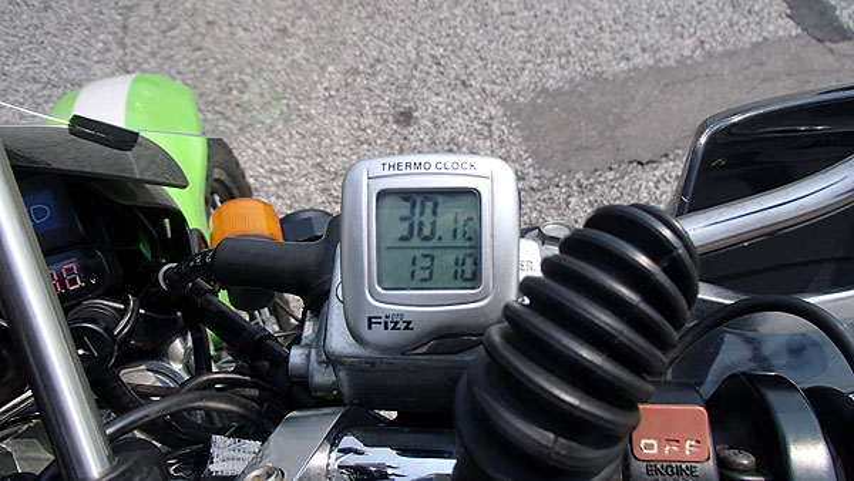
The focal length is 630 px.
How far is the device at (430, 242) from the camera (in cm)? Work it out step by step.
Endpoints: (415, 154), (415, 349)
True span ~ 5.5 cm
Span in pixels = 349 - 154 = 195 px
Distance from the camera = focal length * true span / span in pixels = 630 * 5.5 / 195 = 17.8 cm
